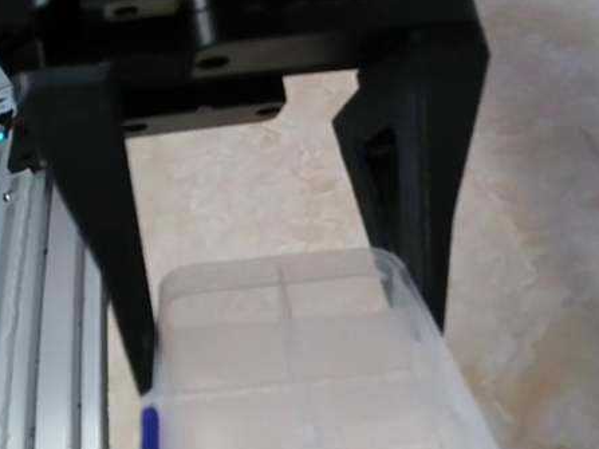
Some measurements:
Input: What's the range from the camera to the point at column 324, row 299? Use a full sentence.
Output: From the viewpoint of this photo, the point at column 324, row 299 is 0.164 metres away.
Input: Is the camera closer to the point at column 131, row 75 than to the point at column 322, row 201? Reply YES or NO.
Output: YES
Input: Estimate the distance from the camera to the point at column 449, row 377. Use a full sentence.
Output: The camera's distance to the point at column 449, row 377 comes out to 0.142 metres.
